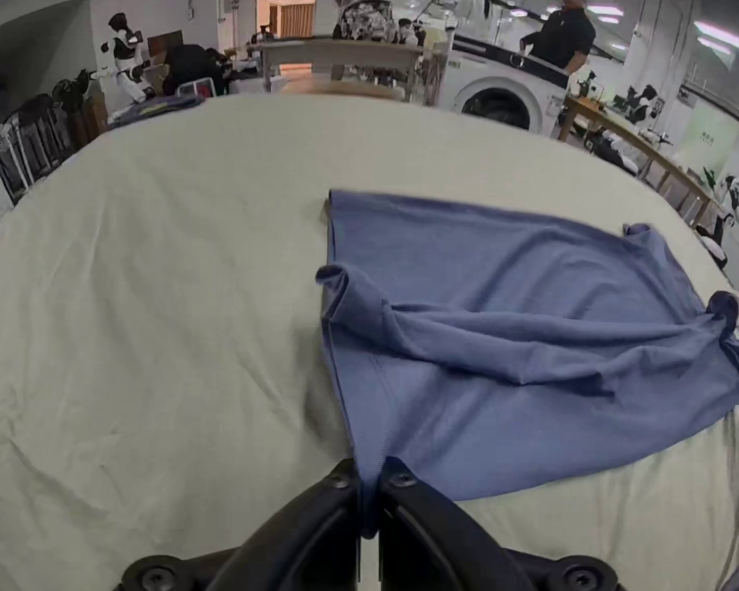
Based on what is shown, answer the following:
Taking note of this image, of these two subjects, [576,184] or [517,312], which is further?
[576,184]

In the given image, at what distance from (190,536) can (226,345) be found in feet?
0.420

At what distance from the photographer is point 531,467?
14.3 cm

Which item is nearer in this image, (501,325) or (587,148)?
(501,325)

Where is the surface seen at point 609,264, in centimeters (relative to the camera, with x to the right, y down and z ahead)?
(30.4, -4.9, 29.3)

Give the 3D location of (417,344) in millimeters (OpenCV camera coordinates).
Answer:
(31, 31, 185)

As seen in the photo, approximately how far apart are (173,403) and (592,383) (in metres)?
0.309

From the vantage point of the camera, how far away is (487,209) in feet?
1.016

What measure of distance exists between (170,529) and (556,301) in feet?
1.118

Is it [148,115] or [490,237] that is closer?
[490,237]

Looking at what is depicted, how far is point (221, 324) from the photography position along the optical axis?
7.72 inches

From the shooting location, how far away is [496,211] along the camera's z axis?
0.311 metres

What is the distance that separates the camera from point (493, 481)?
0.139 meters

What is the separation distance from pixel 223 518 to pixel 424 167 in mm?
462

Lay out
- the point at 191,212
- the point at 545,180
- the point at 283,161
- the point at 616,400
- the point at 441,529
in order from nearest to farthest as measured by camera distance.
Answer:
the point at 441,529
the point at 616,400
the point at 191,212
the point at 283,161
the point at 545,180

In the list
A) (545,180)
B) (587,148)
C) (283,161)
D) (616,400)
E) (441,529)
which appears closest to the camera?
(441,529)

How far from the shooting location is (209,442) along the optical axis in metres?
0.143

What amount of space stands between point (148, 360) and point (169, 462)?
0.077 metres

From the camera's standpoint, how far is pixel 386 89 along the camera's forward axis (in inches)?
58.76

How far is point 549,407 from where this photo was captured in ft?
0.567

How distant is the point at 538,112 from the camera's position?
1.105m

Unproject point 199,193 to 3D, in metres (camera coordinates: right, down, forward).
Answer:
(-0.200, -0.127, 0.303)

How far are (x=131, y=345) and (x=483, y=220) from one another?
0.348m
